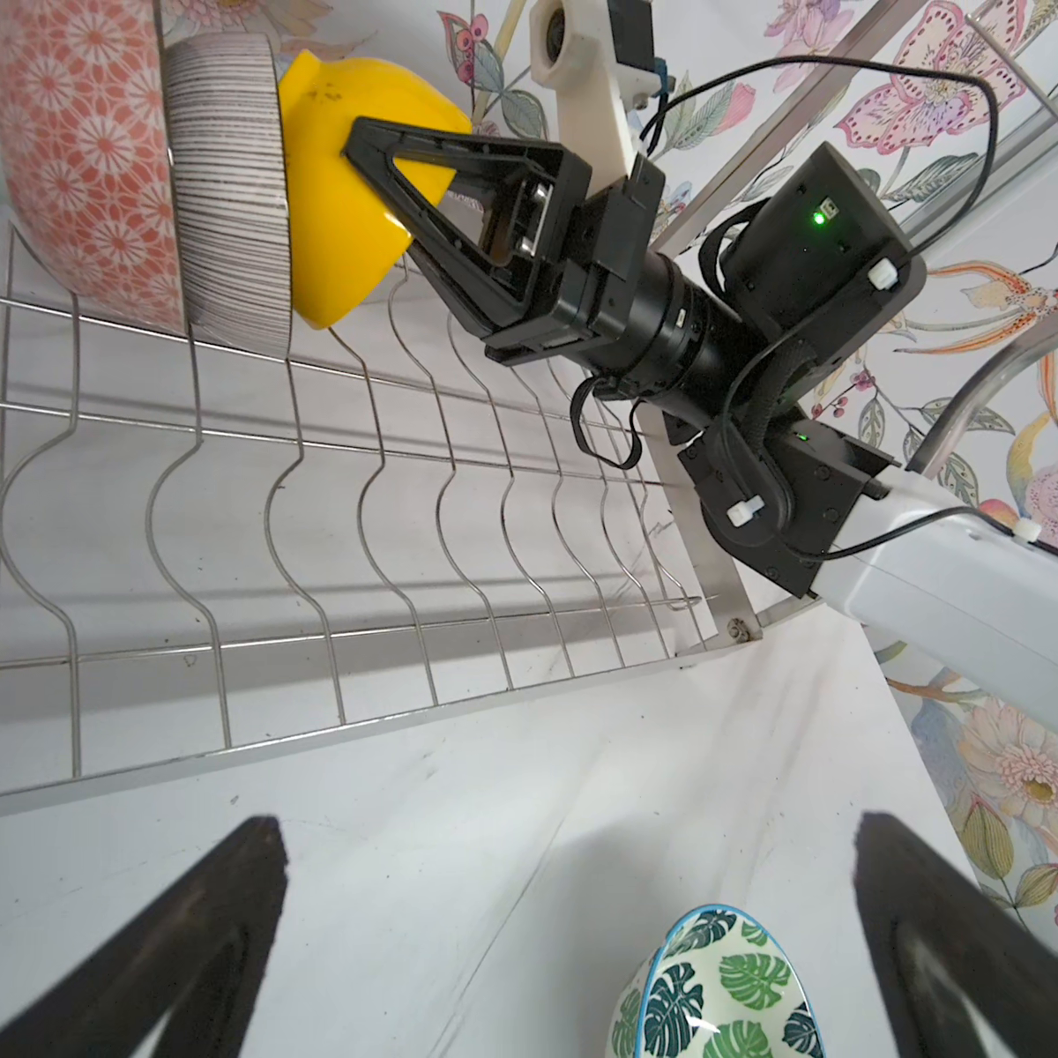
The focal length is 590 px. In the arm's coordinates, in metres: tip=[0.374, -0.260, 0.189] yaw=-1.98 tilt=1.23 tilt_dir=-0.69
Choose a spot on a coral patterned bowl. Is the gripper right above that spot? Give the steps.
Coral patterned bowl: at (71, 53)
Going straight down, the gripper lands at: (254, 937)
Gap right in the picture ~ -0.142 m
Gap up in the picture ~ 0.179 m
Picture right, in the arm's axes = (cos(yaw), sin(yaw)) = (cos(-1.98), sin(-1.98)) = (-0.398, -0.917)
Picture up, in the arm's axes = (-sin(yaw), cos(yaw)) = (0.917, -0.398)
Move = gap right * picture right + gap up * picture up = -0.142 * (-0.398, -0.917) + 0.179 * (0.917, -0.398) = (0.221, 0.059) m
New position = tip + move = (0.374, -0.260) + (0.221, 0.059) = (0.595, -0.201) m
Distance to move = sqrt(0.221**2 + 0.059**2) = 0.229 m
Lined up (within 0.02 m)? 0.229 >= 0.02, so no
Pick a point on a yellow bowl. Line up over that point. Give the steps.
Yellow bowl: at (347, 233)
Going straight down, the gripper lands at: (254, 937)
Gap right in the picture ~ -0.061 m (measured parallel to the ground, though from here the point appears right of the landing spot)
Gap up in the picture ~ 0.194 m
Picture right, in the arm's axes = (cos(yaw), sin(yaw)) = (cos(-1.98), sin(-1.98)) = (-0.398, -0.917)
Picture up, in the arm's axes = (-sin(yaw), cos(yaw)) = (0.917, -0.398)
Move = gap right * picture right + gap up * picture up = -0.061 * (-0.398, -0.917) + 0.194 * (0.917, -0.398) = (0.202, -0.021) m
New position = tip + move = (0.374, -0.260) + (0.202, -0.021) = (0.576, -0.281) m
Distance to move = sqrt(0.202**2 + (-0.021)**2) = 0.203 m
Lined up to begin with (within 0.02 m)? 0.203 >= 0.02, so no
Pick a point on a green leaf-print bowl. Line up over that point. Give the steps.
Green leaf-print bowl: at (712, 1001)
Going straight down, the gripper lands at: (254, 937)
Gap right in the picture ~ 0.213 m
Gap up in the picture ~ -0.016 m
Picture right, in the arm's axes = (cos(yaw), sin(yaw)) = (cos(-1.98), sin(-1.98)) = (-0.398, -0.917)
Picture up, in the arm's axes = (-sin(yaw), cos(yaw)) = (0.917, -0.398)
Move = gap right * picture right + gap up * picture up = 0.213 * (-0.398, -0.917) + (-0.016) * (0.917, -0.398) = (-0.099, -0.189) m
New position = tip + move = (0.374, -0.260) + (-0.099, -0.189) = (0.275, -0.449) m
Distance to move = sqrt((-0.099)**2 + (-0.189)**2) = 0.213 m
Lined up to begin with (within 0.02 m)? 0.213 >= 0.02, so no
